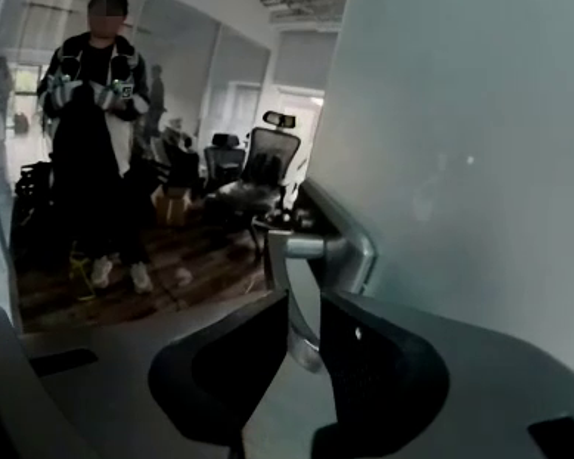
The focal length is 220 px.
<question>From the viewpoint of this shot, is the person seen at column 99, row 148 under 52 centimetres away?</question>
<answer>no</answer>
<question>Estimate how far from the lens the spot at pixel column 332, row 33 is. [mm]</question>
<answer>Depth: 2744 millimetres.</answer>
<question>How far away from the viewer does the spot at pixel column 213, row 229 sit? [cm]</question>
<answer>The spot at pixel column 213, row 229 sits about 203.3 centimetres away.</answer>
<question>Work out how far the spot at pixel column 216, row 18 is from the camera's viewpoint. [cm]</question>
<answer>218.3 centimetres, roughly.</answer>
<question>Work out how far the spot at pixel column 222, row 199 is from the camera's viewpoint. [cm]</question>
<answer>That's 197.1 centimetres.</answer>
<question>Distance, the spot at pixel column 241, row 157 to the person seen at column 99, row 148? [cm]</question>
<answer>Straight line: 171.8 centimetres.</answer>
